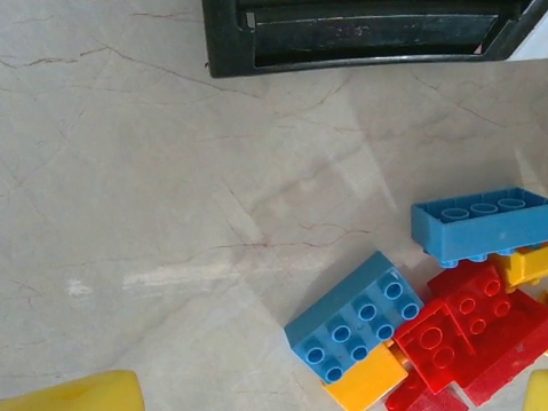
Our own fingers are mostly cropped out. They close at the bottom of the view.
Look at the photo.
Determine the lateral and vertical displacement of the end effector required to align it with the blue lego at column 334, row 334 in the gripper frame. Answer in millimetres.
Right 2 mm; down 67 mm.
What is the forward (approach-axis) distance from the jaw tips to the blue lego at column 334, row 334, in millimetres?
99 mm.
